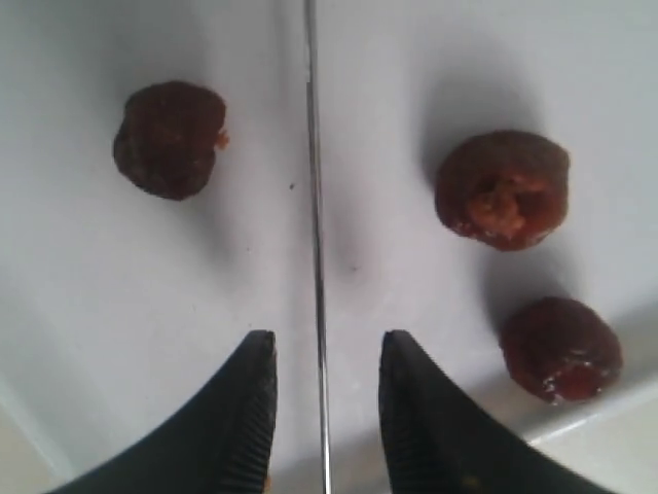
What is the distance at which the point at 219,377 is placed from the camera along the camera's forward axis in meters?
0.093

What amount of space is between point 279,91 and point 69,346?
0.092 m

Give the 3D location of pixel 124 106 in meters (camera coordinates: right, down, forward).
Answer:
(-0.050, -0.030, 0.125)

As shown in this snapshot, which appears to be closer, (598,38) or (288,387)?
(598,38)

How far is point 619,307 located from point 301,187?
90 millimetres

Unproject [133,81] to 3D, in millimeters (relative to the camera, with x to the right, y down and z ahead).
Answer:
(-47, -35, 124)

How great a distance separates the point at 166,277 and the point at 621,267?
0.393 ft

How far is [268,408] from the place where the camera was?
105 millimetres

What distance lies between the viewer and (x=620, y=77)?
121 mm

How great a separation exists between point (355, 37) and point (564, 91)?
0.052m

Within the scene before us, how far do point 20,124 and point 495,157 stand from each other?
0.114m

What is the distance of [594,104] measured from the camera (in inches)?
4.83

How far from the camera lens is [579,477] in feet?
0.214

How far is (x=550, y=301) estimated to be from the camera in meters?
0.127

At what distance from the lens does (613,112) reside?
0.404 feet

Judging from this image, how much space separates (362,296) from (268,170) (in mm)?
42

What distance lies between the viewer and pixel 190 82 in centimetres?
12.4

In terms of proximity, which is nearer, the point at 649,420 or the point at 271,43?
the point at 271,43

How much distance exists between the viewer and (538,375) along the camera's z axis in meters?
0.122

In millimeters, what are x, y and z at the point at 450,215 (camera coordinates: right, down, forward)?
(28, -3, 115)

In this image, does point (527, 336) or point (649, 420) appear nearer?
point (527, 336)
